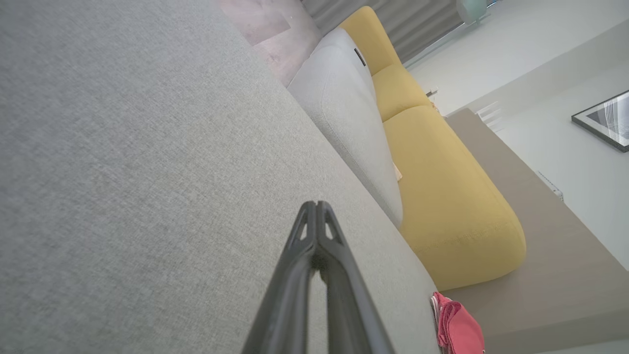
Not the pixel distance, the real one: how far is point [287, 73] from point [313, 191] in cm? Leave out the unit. 142.6
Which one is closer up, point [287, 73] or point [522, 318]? point [522, 318]
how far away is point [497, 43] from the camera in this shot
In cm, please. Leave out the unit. 216.0
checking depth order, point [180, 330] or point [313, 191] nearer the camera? point [180, 330]
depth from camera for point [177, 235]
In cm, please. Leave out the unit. 14.9
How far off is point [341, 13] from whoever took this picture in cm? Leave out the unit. 315.6
